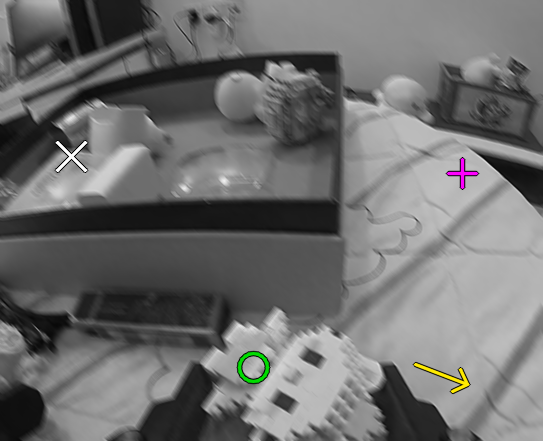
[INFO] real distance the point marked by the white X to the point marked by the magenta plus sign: 27.6 cm
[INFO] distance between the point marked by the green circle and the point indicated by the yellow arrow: 8.6 cm
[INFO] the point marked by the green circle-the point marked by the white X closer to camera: The point marked by the green circle
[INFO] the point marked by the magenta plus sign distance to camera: 21.4 cm
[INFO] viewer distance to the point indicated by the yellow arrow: 10.6 cm
